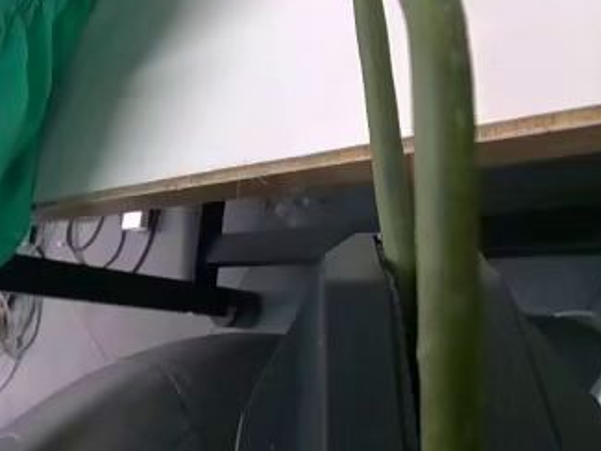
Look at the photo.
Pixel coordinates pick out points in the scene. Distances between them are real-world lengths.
Distance between pixel (98, 124) and pixel (152, 148) please
2.8 cm
Would pixel (472, 252) be more than 9 cm from the camera in this shot? Reply YES or NO.
NO
What's the depth to pixel (152, 148)?
20.8 cm
what is distance between pixel (472, 252) and pixel (533, 339)
1.7 cm
